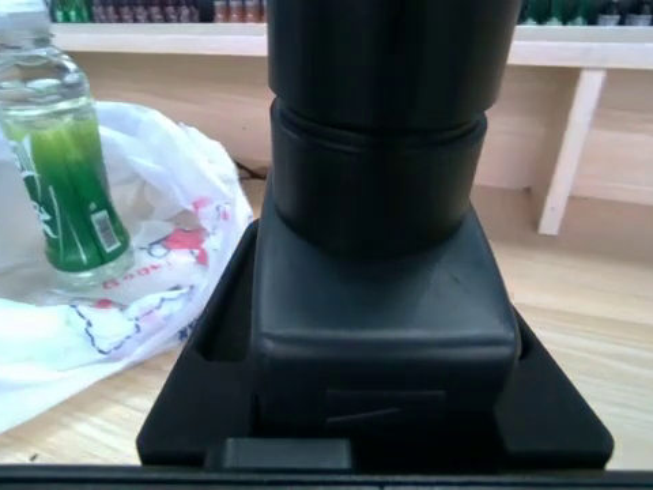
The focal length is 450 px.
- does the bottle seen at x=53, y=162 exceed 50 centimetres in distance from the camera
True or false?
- false
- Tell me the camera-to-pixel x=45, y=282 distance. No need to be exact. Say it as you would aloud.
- thirty-seven centimetres
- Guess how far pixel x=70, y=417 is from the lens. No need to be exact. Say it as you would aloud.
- twenty-six centimetres
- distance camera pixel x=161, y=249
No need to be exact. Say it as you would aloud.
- forty-two centimetres
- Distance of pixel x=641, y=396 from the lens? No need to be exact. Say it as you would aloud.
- twenty-eight centimetres
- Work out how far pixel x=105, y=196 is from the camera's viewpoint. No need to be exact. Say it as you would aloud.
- thirty-six centimetres
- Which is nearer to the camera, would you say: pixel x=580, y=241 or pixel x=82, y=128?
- pixel x=82, y=128
